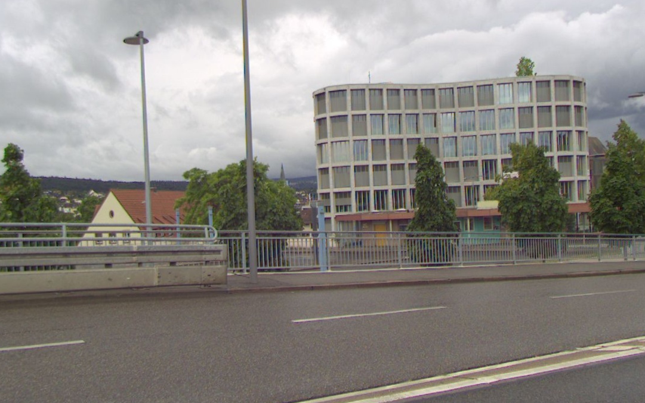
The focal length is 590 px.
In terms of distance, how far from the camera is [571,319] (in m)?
8.60

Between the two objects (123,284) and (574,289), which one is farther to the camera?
(574,289)

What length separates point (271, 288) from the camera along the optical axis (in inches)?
462

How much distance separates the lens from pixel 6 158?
1222 centimetres

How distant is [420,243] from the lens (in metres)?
18.9

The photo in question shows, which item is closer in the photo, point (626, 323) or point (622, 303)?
point (626, 323)

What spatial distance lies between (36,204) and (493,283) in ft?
33.2

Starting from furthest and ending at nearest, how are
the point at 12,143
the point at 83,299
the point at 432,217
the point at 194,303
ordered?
1. the point at 432,217
2. the point at 12,143
3. the point at 194,303
4. the point at 83,299

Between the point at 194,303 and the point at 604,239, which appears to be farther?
the point at 604,239

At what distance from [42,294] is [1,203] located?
11.5 feet

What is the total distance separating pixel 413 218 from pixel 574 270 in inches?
194

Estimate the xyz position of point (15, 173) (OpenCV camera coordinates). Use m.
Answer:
(-6.57, -0.58, 12.11)

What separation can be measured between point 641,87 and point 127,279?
2631 cm

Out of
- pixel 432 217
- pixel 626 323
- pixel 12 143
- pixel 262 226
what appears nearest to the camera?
pixel 626 323

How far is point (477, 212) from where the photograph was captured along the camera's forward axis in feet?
173

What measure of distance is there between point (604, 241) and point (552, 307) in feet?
49.6

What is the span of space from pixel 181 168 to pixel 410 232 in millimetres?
46032

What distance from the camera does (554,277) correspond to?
1506 cm

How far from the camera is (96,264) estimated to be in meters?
10.1

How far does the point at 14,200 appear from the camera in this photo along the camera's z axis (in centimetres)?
1201

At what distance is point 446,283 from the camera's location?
13.2m

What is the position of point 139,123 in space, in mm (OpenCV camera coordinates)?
(-4517, -1846, 14195)

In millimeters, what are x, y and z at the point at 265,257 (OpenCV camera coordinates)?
(-1496, 1384, 15040)
